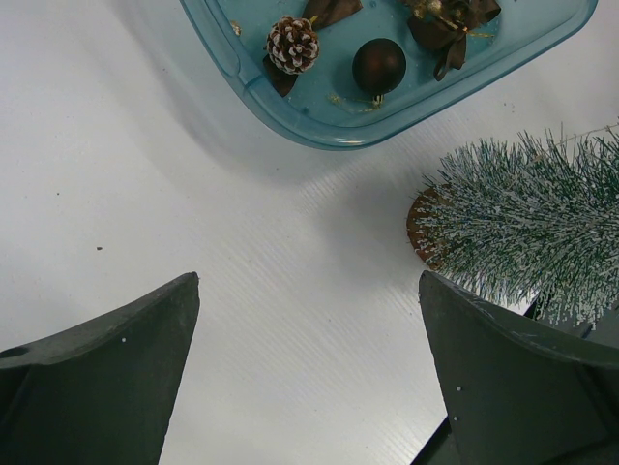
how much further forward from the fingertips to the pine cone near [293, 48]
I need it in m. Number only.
0.228
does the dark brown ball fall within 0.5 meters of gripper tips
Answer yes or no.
Yes.
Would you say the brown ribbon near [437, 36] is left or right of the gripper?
right
